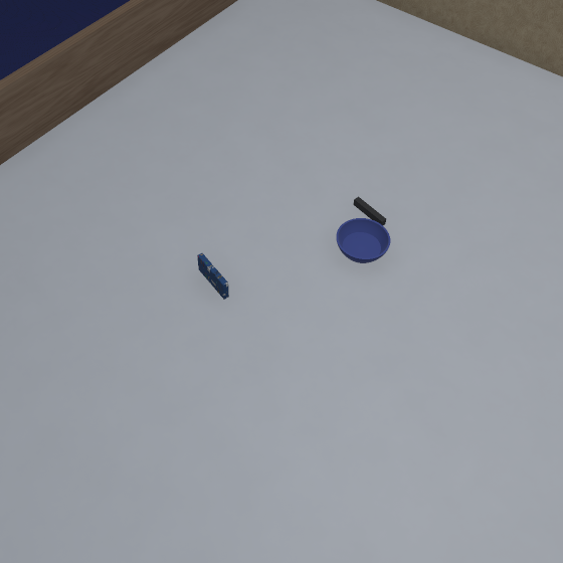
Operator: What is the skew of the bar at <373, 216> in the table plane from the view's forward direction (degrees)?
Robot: 43 deg
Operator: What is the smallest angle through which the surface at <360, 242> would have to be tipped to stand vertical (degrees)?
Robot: 90 deg
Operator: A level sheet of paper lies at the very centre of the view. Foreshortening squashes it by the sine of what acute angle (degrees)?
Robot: 53 deg
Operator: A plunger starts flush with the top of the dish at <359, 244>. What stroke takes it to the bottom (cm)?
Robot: 2.1 cm
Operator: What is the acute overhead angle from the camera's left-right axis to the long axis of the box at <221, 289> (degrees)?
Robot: 53 deg
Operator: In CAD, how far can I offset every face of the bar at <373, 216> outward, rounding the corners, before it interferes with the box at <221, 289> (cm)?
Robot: 28.4 cm
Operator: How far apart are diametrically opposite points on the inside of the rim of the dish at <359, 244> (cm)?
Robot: 8.1 cm
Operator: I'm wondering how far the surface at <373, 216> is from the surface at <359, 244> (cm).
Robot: 6.6 cm
